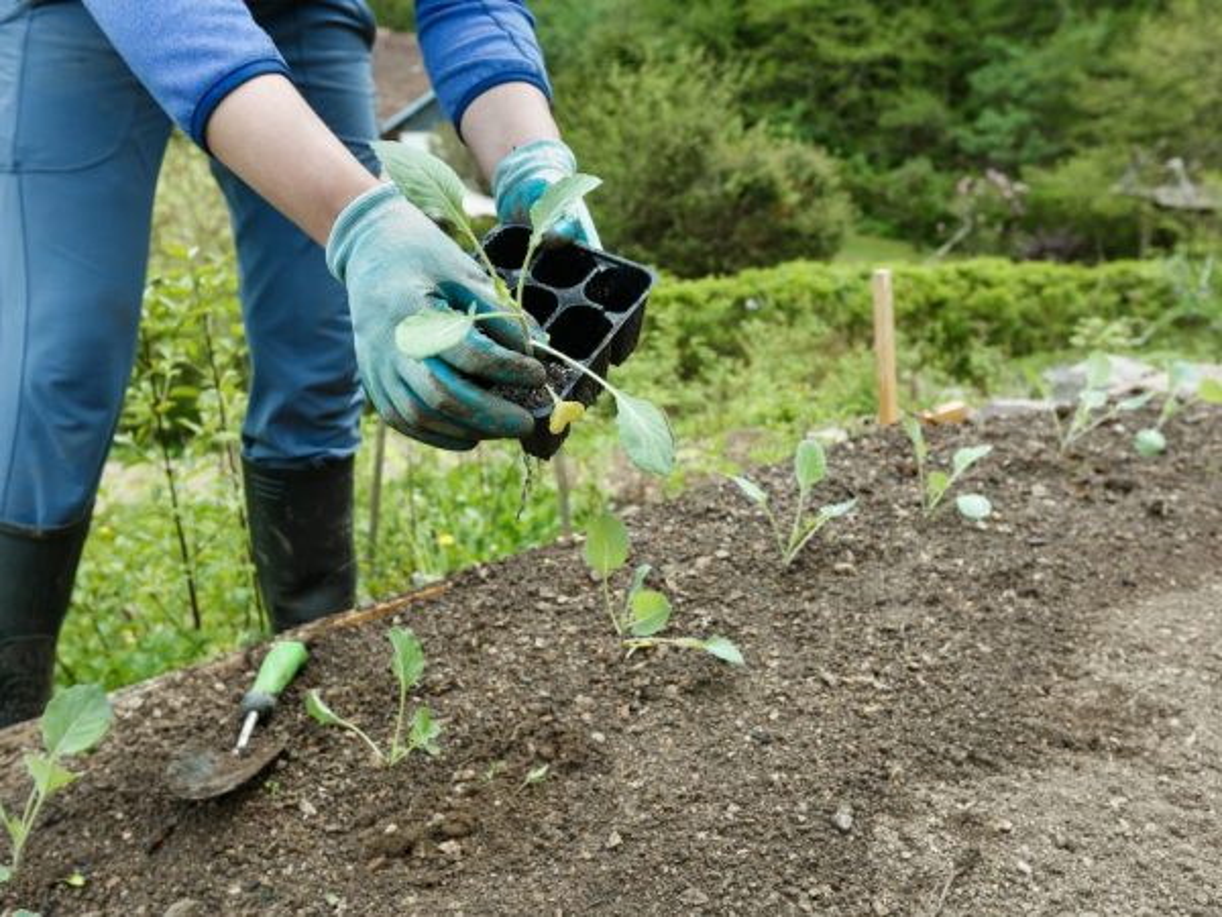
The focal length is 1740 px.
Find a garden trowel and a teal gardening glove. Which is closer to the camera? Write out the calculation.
Garden trowel: at (241, 761), depth ≈ 153.4 cm
Teal gardening glove: at (406, 288), depth ≈ 135.2 cm
Depths: 135.2 < 153.4
Closer: teal gardening glove
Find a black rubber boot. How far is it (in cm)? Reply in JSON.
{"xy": [302, 541], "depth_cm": 197.2}
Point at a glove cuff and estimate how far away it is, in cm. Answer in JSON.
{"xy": [353, 225], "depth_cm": 141.8}
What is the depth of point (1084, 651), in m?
1.655
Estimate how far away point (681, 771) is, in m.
1.482
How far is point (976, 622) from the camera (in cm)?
167.9
